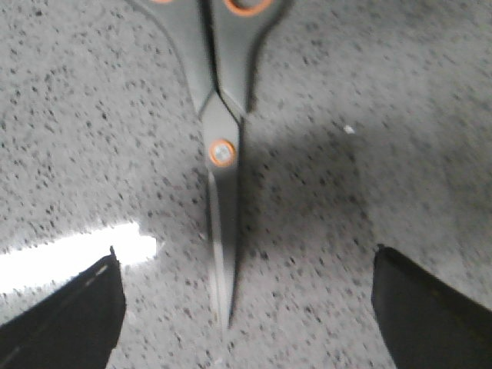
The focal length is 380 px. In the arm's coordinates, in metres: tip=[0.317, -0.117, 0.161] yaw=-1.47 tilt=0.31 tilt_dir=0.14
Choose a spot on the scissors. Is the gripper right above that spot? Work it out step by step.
Scissors: at (216, 34)
Going straight down, the gripper lands at: (251, 240)
Offset right in the picture ~ -0.011 m
Offset up in the picture ~ 0.089 m
Picture right, in the arm's axes = (cos(yaw), sin(yaw)) = (cos(-1.47), sin(-1.47)) = (0.101, -0.995)
Picture up, in the arm's axes = (-sin(yaw), cos(yaw)) = (0.995, 0.101)
Move = offset right * picture right + offset up * picture up = -0.011 * (0.101, -0.995) + 0.089 * (0.995, 0.101) = (0.087, 0.020) m
New position = tip + move = (0.317, -0.117) + (0.087, 0.020) = (0.404, -0.097) m
Distance to move = sqrt(0.087**2 + 0.020**2) = 0.089 m
Lined up (within 0.02 m)? 0.089 >= 0.02, so no
